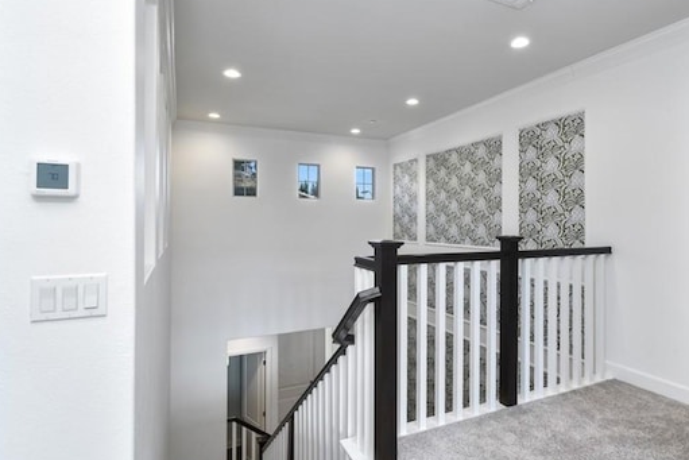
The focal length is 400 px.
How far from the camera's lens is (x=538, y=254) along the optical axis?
2.72 meters

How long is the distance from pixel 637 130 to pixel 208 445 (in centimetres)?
599

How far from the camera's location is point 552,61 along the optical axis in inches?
131

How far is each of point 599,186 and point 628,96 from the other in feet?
2.30

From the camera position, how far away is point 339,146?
639 cm

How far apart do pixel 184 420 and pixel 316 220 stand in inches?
128

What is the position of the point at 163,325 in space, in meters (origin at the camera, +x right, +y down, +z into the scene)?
(-1.59, 0.86, 3.68)

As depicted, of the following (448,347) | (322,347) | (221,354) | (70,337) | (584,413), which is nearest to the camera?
(70,337)

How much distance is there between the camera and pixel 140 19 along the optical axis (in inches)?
54.3

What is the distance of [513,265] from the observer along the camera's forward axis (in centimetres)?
255

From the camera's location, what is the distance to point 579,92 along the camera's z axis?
3.39 m

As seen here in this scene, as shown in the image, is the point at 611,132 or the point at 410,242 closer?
the point at 611,132

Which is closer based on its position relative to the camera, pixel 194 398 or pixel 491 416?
pixel 491 416

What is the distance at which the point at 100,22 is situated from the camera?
123 centimetres

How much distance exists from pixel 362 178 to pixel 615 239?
13.4ft

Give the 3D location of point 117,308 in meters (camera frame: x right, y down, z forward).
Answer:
(-0.66, 0.23, 1.23)

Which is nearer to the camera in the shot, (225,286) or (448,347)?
(448,347)

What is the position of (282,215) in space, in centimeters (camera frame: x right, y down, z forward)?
(-91, -21, 613)

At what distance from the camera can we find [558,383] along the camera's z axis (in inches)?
111

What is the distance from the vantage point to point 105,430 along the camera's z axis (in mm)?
1207

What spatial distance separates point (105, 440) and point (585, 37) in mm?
3621

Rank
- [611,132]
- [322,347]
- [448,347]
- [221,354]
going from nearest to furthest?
[611,132] → [448,347] → [221,354] → [322,347]

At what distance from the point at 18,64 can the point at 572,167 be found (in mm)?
3655
